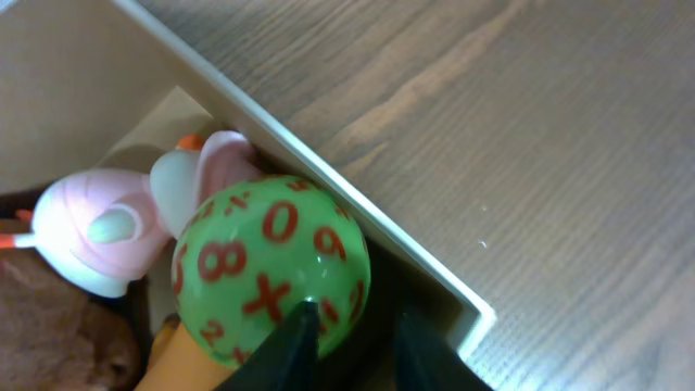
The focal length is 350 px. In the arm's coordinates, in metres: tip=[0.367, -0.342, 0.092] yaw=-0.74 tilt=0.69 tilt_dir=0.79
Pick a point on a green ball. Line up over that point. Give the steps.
Green ball: pixel (272, 253)
Spot straight below the gripper: (346, 319)
Gap right in the picture ≈ -0.020 m
Gap up in the picture ≈ 0.018 m
Picture right, in the arm's axes = (cos(yaw), sin(yaw)) = (cos(-0.74), sin(-0.74)) = (0.738, -0.674)
Picture up, in the arm's axes = (-sin(yaw), cos(yaw)) = (0.674, 0.738)
Move = gap right × picture right + gap up × picture up = -0.020 × (0.738, -0.674) + 0.018 × (0.674, 0.738) = (-0.003, 0.027) m
Target = tip + move = (0.367, -0.342) + (-0.003, 0.027) = (0.364, -0.315) m
Distance to move = √((-0.003)² + 0.027²) = 0.027 m
Lined up already (within 0.02 m)? 0.027 ≥ 0.02, so no
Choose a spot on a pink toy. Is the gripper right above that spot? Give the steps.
Pink toy: pixel (110, 212)
Spot straight below the gripper: (346, 319)
Gap right in the picture ≈ -0.094 m
Gap up in the picture ≈ 0.036 m
Picture right, in the arm's axes = (cos(yaw), sin(yaw)) = (cos(-0.74), sin(-0.74)) = (0.738, -0.674)
Picture up, in the arm's axes = (-sin(yaw), cos(yaw)) = (0.674, 0.738)
Move = gap right × picture right + gap up × picture up = -0.094 × (0.738, -0.674) + 0.036 × (0.674, 0.738) = (-0.045, 0.090) m
Target = tip + move = (0.367, -0.342) + (-0.045, 0.090) = (0.322, -0.252) m
Distance to move = √((-0.045)² + 0.090²) = 0.101 m
Lined up (within 0.02 m)? 0.101 ≥ 0.02, so no
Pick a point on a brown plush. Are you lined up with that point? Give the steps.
Brown plush: pixel (68, 348)
Spot straight below the gripper: (346, 319)
Gap right in the picture ≈ -0.101 m
Gap up in the picture ≈ -0.014 m
Picture right, in the arm's axes = (cos(yaw), sin(yaw)) = (cos(-0.74), sin(-0.74)) = (0.738, -0.674)
Picture up, in the arm's axes = (-sin(yaw), cos(yaw)) = (0.674, 0.738)
Move = gap right × picture right + gap up × picture up = -0.101 × (0.738, -0.674) + (-0.014) × (0.674, 0.738) = (-0.084, 0.058) m
Target = tip + move = (0.367, -0.342) + (-0.084, 0.058) = (0.283, -0.284) m
Distance to move = √((-0.084)² + 0.058²) = 0.102 m
Lined up (within 0.02 m)? 0.102 ≥ 0.02, so no
